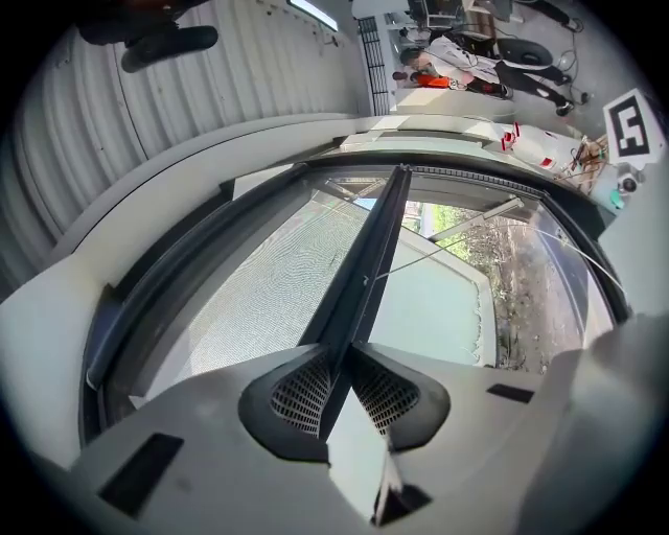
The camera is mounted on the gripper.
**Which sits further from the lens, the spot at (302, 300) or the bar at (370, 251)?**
The spot at (302, 300)

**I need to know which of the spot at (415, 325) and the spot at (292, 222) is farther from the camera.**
The spot at (292, 222)

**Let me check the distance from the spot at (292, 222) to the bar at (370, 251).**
404 millimeters

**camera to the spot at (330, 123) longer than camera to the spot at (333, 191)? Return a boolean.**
True

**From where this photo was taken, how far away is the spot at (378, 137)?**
1564 millimeters

